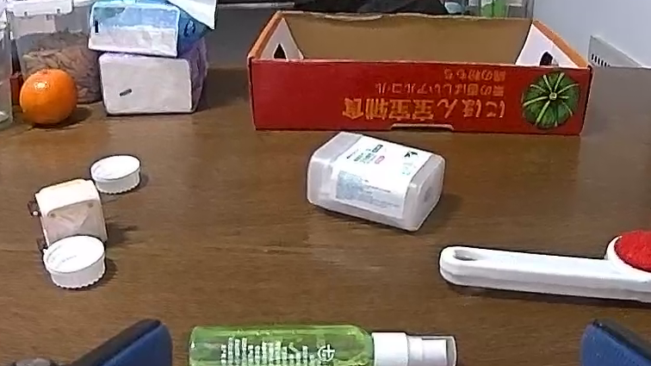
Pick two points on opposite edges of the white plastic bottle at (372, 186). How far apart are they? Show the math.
Physical size ~ 6.2 cm
Endpoints: (364, 220), (384, 140)
Size in pixels = sqrt((384 - 364)**2 + (220 - 140)**2) = 82 px
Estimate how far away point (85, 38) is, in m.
0.646
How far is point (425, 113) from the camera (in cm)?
61.1
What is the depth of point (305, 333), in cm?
30.4
